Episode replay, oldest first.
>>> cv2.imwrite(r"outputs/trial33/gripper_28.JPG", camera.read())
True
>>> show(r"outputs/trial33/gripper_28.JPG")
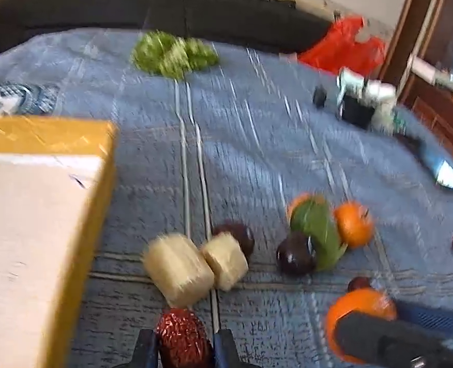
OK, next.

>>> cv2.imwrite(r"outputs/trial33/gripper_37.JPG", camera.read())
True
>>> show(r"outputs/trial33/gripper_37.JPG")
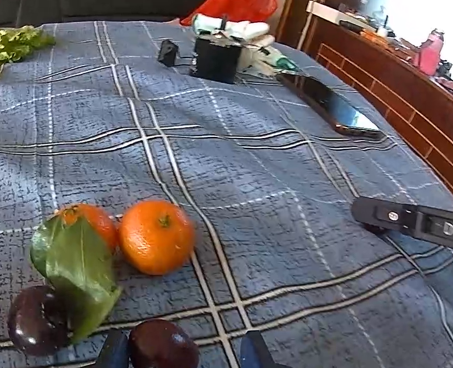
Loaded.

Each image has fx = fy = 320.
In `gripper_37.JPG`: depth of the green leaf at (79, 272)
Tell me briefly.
It's about 0.117 meters away.
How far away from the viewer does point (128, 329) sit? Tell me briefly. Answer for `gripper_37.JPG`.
Depth: 0.124 meters.
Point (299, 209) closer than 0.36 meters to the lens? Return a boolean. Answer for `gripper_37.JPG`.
True
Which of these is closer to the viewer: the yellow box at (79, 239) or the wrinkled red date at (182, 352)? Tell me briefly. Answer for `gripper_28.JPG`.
Pretty sure it's the wrinkled red date.
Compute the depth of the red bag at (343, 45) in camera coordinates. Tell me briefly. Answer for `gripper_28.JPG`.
Approximately 1.098 meters.
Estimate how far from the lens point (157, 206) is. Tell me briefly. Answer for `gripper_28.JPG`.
It's 0.231 meters away.
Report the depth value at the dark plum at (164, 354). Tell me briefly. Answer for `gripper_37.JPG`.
It's 0.099 meters away.
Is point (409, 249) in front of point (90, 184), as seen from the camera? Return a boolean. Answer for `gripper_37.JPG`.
False
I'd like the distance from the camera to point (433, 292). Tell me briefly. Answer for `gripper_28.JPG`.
Somewhere near 0.234 meters.
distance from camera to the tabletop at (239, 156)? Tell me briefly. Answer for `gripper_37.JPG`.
Roughly 0.244 meters.
